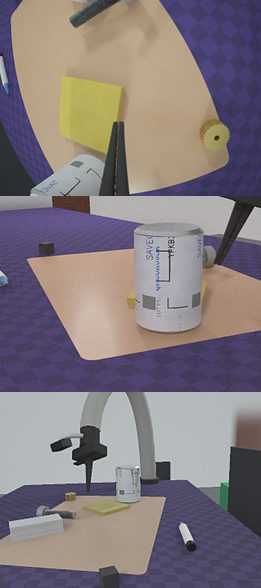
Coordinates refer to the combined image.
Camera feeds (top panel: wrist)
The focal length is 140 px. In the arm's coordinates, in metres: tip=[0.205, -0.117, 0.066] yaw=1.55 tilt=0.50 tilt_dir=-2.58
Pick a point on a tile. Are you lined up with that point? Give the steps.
Tile: pixel (89, 111)
Going straight down, the gripper lands at: (130, 112)
Offset right in the picture: about -0.055 m
Offset up in the picture: about 0.001 m
Picture right, in the arm's axes = (cos(yaw), sin(yaw)) = (cos(1.55), sin(1.55)) = (0.021, 1.000)
Picture up, in the arm's axes = (-sin(yaw), cos(yaw)) = (-1.000, 0.021)
Move = offset right * picture right + offset up * picture up = -0.055 * (0.021, 1.000) + 0.001 * (-1.000, 0.021) = (-0.002, -0.055) m
Goal = tip + move = (0.205, -0.117) + (-0.002, -0.055) = (0.203, -0.172) m
Distance to move = sqrt((-0.002)^2 + (-0.055)^2) = 0.055 m
Lined up (within 0.02 m)? 0.055 >= 0.02, so no
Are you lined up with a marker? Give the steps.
Marker: pixel (3, 72)
Going straight down, the gripper lands at: (130, 112)
Offset right in the picture: about -0.330 m
Offset up in the picture: about 0.074 m
Picture right, in the arm's axes = (cos(yaw), sin(yaw)) = (cos(1.55), sin(1.55)) = (0.021, 1.000)
Picture up, in the arm's axes = (-sin(yaw), cos(yaw)) = (-1.000, 0.021)
Move = offset right * picture right + offset up * picture up = -0.330 * (0.021, 1.000) + 0.074 * (-1.000, 0.021) = (-0.081, -0.328) m
Goal = tip + move = (0.205, -0.117) + (-0.081, -0.328) = (0.124, -0.445) m
Distance to move = sqrt((-0.081)^2 + (-0.328)^2) = 0.338 m
Lined up (within 0.02 m)? 0.338 >= 0.02, so no
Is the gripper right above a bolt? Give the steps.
Bolt: pixel (106, 2)
Going straight down, the gripper lands at: (130, 112)
Offset right in the picture: about -0.020 m
Offset up in the picture: about 0.141 m
Picture right, in the arm's axes = (cos(yaw), sin(yaw)) = (cos(1.55), sin(1.55)) = (0.021, 1.000)
Picture up, in the arm's axes = (-sin(yaw), cos(yaw)) = (-1.000, 0.021)
Move = offset right * picture right + offset up * picture up = -0.020 * (0.021, 1.000) + 0.141 * (-1.000, 0.021) = (-0.141, -0.017) m
Goal = tip + move = (0.205, -0.117) + (-0.141, -0.017) = (0.064, -0.134) m
Distance to move = sqrt((-0.141)^2 + (-0.017)^2) = 0.142 m
Lined up (within 0.02 m)? 0.142 >= 0.02, so no
